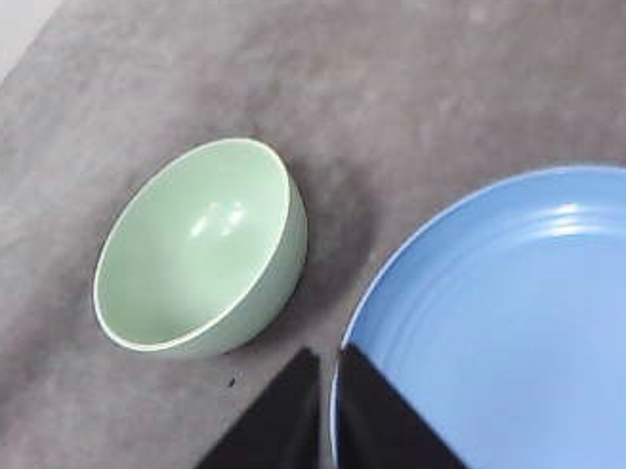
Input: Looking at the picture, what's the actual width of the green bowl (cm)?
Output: 13.1 cm
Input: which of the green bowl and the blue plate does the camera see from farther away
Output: the green bowl
